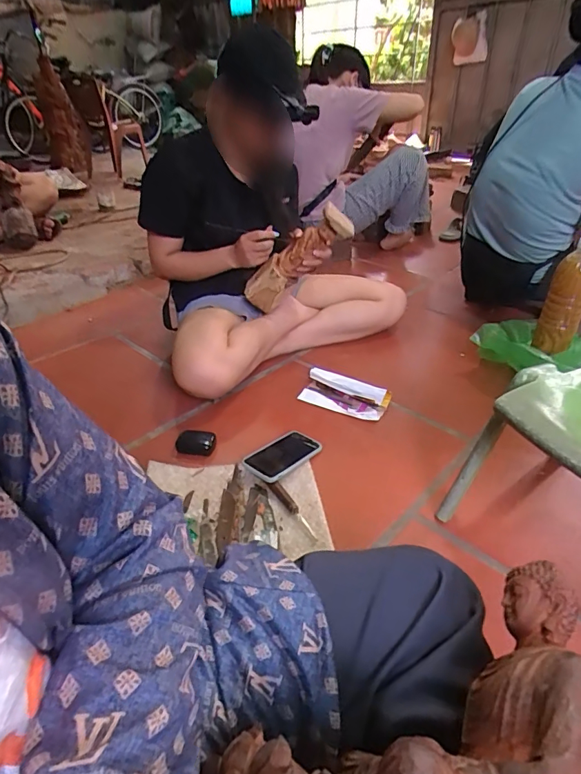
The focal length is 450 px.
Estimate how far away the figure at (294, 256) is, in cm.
105.7
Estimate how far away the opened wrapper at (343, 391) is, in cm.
103.9
